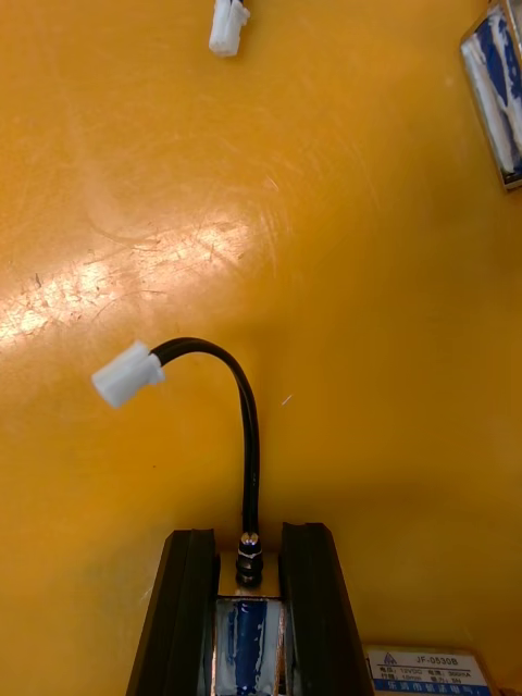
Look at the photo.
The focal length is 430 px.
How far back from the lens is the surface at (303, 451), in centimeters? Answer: roughly 9.8 centimeters
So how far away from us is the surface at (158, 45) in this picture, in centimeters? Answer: roughly 8.5 centimeters
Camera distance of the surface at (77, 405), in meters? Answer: roughly 0.099 meters
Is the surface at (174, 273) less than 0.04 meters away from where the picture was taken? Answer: no
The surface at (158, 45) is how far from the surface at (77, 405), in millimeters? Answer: roughly 79 millimeters
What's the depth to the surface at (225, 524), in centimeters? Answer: roughly 10.2 centimeters
